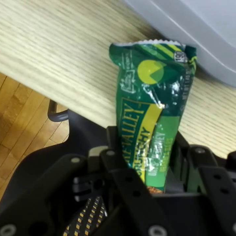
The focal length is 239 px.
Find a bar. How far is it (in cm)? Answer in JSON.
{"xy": [148, 95], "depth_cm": 13.1}
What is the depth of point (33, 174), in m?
0.325
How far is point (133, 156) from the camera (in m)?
0.150
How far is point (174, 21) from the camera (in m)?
0.138
